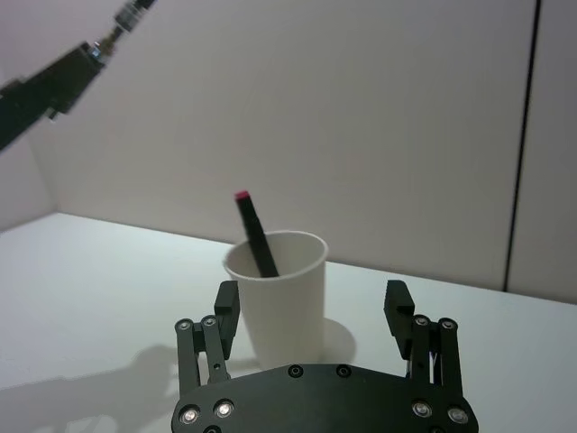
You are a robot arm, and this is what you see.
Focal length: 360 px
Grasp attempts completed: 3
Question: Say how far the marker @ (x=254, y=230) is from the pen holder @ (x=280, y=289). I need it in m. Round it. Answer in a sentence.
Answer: In the real scene, the marker @ (x=254, y=230) and the pen holder @ (x=280, y=289) are separated by 0.07 m, point to point.

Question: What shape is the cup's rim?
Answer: Round

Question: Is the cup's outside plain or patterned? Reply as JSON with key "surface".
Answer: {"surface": "plain"}

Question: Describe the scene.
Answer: A white cup stands on a white tabletop with a black, red-tipped marker leaning inside it. A dark two-fingered gripper is at the bottom of the view, and part of another dark device shows at the upper left. Behind the table is a plain pale wall or panel with a dark vertical line on the right.

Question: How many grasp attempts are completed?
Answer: 3 attempts

